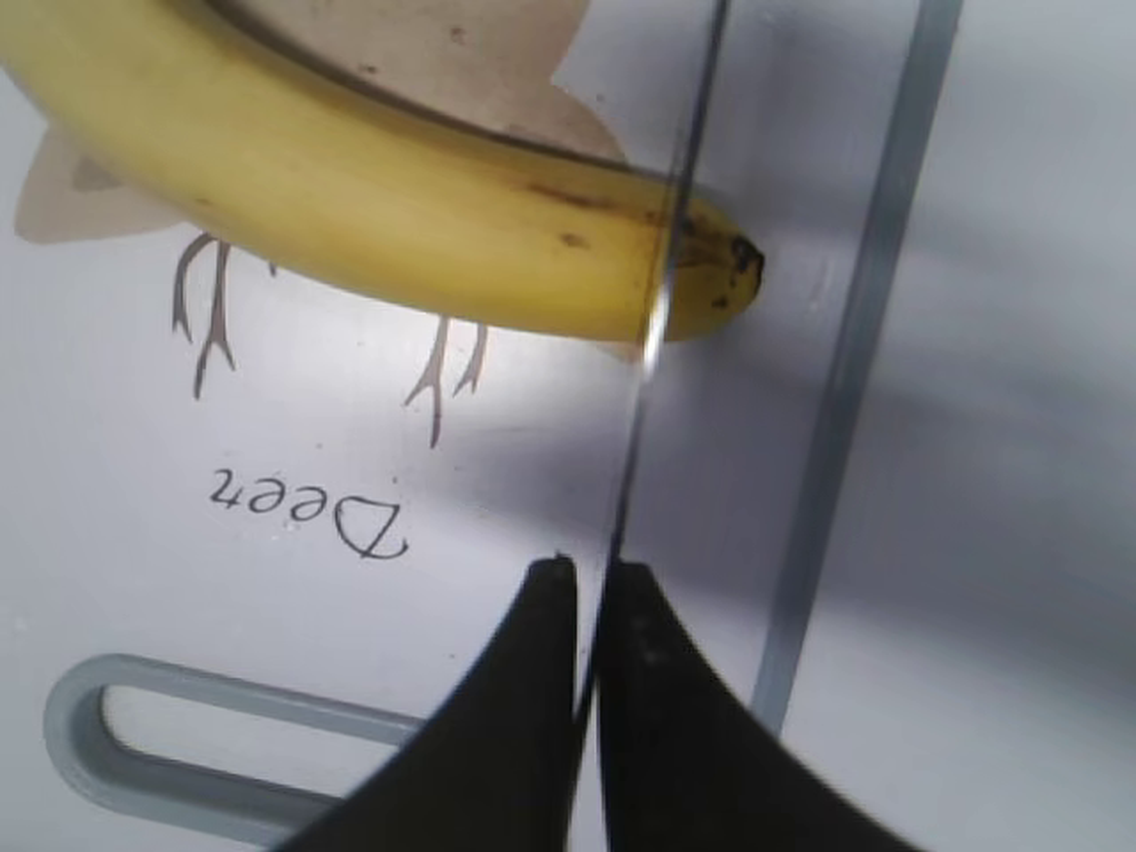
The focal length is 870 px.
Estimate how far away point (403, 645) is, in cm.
19.9
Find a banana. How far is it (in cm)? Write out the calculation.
Pixel: (387, 203)
Opposite edges: (282, 265), (351, 90)
Span in the image = √((351 - 282)² + (265 - 90)²) = 188 px
Actual span ≈ 3.2 cm
Depth = focal length × actual span / span in the image = 870 × 3.2 / 188 = 14.8 cm
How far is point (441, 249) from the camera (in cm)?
14.8
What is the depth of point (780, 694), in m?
0.199
